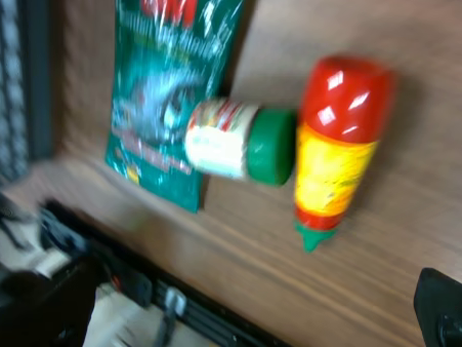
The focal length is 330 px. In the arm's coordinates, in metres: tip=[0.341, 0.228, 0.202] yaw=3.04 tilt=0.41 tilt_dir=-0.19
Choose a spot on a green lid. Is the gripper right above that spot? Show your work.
Green lid: pixel (273, 132)
Spot straight below the gripper: (346, 132)
Offset right in the picture ≈ -0.055 m
Offset up in the picture ≈ -0.008 m
Picture right, in the arm's axes = (cos(yaw), sin(yaw)) = (cos(3.04), sin(3.04)) = (-0.995, 0.101)
Picture up, in the arm's axes = (-sin(yaw), cos(yaw)) = (-0.101, -0.995)
Move = offset right × picture right + offset up × picture up = -0.055 × (-0.995, 0.101) + (-0.008) × (-0.101, -0.995) = (0.056, 0.002) m
New position = tip + move = (0.341, 0.228) + (0.056, 0.002) = (0.397, 0.230) m
Length of the move = √(0.056² + 0.002²) = 0.056 m
Lined up (within 0.02 m)? 0.056 ≥ 0.02, so no
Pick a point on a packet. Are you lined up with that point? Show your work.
Packet: pixel (177, 16)
Spot straight below the gripper: (346, 132)
Offset right in the picture ≈ -0.161 m
Offset up in the picture ≈ 0.075 m
Picture right, in the arm's axes = (cos(yaw), sin(yaw)) = (cos(3.04), sin(3.04)) = (-0.995, 0.101)
Picture up, in the arm's axes = (-sin(yaw), cos(yaw)) = (-0.101, -0.995)
Move = offset right × picture right + offset up × picture up = -0.161 × (-0.995, 0.101) + 0.075 × (-0.101, -0.995) = (0.153, -0.091) m
New position = tip + move = (0.341, 0.228) + (0.153, -0.091) = (0.494, 0.137) m
Length of the move = √(0.153² + (-0.091)²) = 0.178 m
Lined up (within 0.02 m)? 0.178 ≥ 0.02, so no
